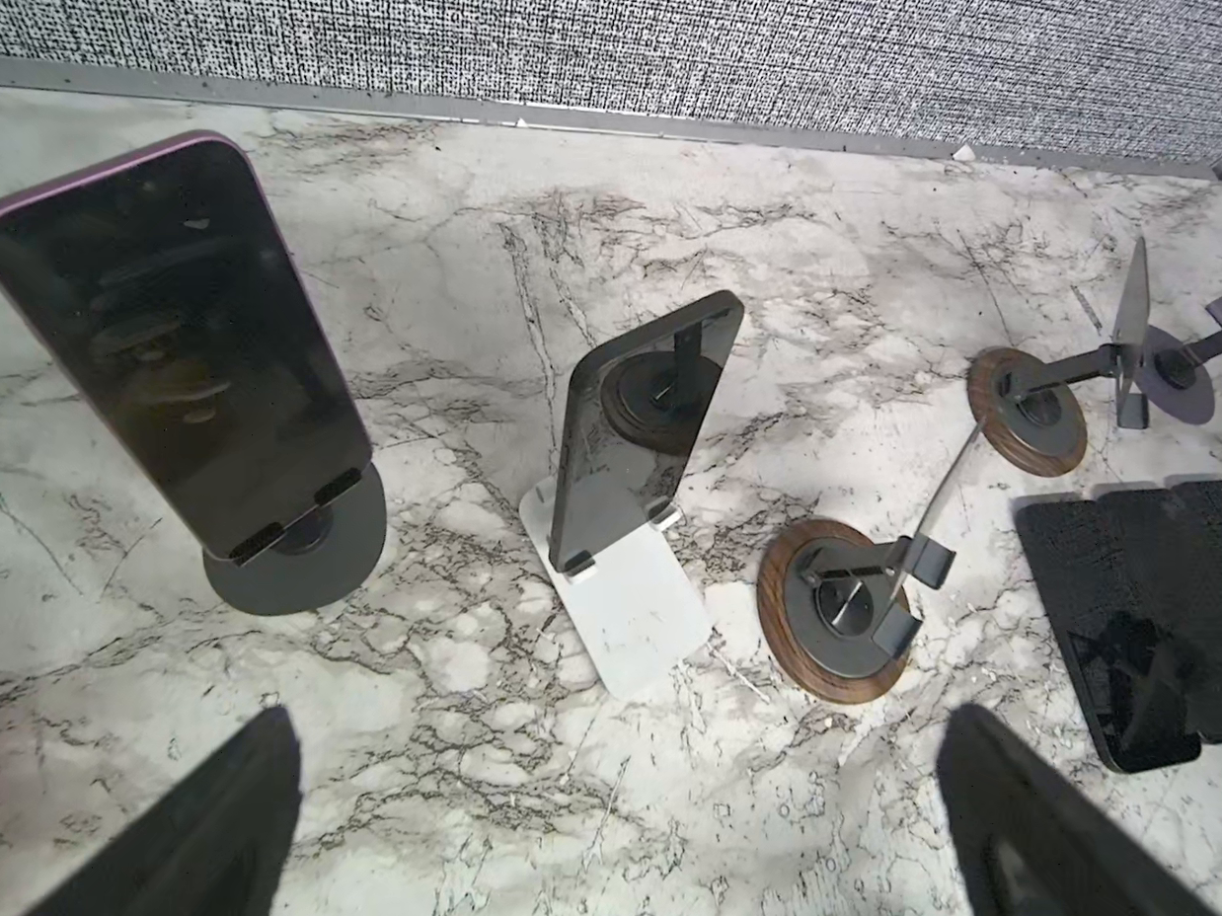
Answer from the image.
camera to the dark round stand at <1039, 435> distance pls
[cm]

46.7 centimeters.

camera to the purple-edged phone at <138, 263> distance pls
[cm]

19.5 centimeters.

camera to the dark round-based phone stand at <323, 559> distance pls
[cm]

32.4 centimeters.

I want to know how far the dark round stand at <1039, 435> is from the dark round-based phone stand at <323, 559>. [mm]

466 millimeters.

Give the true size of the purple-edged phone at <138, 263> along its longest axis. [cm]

14.8 centimeters.

